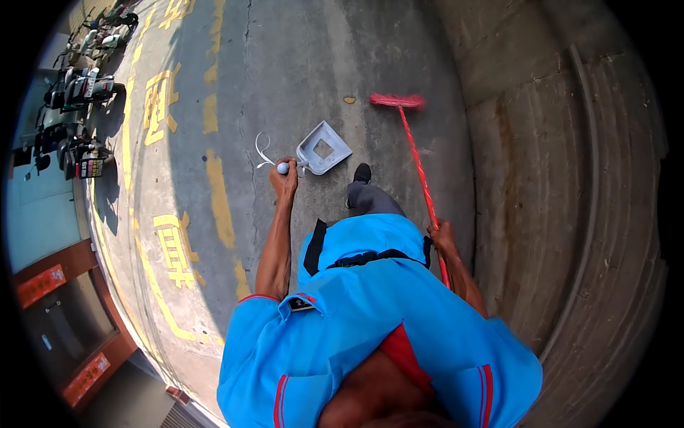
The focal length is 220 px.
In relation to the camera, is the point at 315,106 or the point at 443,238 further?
the point at 315,106

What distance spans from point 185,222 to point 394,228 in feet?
5.145

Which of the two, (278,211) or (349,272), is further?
(278,211)

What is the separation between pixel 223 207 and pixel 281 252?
3.639 ft

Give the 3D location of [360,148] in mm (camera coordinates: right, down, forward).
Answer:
(120, -371, 1305)

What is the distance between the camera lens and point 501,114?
87.3 centimetres

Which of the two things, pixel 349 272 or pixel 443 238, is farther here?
pixel 443 238

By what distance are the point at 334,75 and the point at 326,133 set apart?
40.1 cm

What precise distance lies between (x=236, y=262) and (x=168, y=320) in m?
1.301

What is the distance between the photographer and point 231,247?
1.377 metres

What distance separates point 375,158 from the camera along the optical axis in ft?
4.306

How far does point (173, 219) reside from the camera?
1.386 meters

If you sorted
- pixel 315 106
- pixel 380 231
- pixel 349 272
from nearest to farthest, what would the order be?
pixel 349 272, pixel 380 231, pixel 315 106

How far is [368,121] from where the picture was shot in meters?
1.287

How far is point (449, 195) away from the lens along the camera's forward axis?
4.332 ft

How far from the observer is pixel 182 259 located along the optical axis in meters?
1.412

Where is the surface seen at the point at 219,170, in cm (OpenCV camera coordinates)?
(-81.7, -26.0, 130.4)

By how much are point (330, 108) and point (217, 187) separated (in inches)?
36.03

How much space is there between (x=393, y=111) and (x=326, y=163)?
0.538 metres

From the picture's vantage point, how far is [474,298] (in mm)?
401

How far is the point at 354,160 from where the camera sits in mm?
1316

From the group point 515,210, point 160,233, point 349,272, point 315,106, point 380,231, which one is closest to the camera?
point 349,272

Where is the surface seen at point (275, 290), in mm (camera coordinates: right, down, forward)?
(-134, 166, 414)
